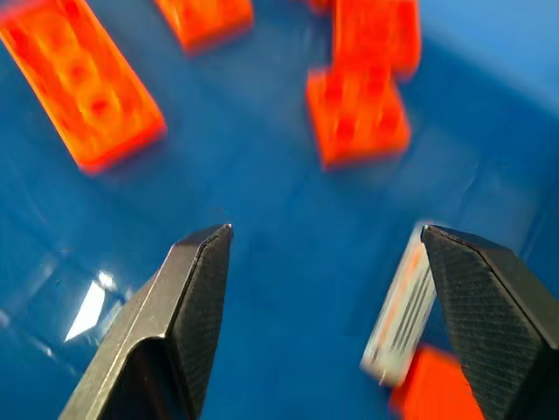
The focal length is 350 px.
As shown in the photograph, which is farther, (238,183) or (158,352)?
(238,183)

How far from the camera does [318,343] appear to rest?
0.395ft

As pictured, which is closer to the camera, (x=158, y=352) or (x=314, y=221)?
(x=158, y=352)

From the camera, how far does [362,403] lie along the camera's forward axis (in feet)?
0.38

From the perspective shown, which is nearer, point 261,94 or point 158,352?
point 158,352

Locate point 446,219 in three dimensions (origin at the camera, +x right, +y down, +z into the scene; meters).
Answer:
(0.069, 0.004, 0.137)

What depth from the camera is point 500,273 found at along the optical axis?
0.229 feet

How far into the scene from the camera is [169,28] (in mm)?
143

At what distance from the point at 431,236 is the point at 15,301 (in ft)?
0.45

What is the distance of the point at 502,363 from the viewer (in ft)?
0.21

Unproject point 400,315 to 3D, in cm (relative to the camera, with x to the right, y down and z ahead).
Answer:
(4.3, 3.7, 11.9)

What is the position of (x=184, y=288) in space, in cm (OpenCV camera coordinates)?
(-1.8, 1.5, 6.7)

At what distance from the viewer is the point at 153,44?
14.0cm

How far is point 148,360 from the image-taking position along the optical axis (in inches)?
2.29

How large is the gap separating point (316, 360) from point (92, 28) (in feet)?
0.49

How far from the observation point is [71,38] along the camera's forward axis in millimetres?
128

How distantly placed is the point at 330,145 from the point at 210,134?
47 mm

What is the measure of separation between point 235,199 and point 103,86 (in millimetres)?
64

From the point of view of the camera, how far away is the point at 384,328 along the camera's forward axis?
0.12 m

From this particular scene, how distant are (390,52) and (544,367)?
12.3cm

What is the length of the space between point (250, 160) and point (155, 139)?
3.7cm
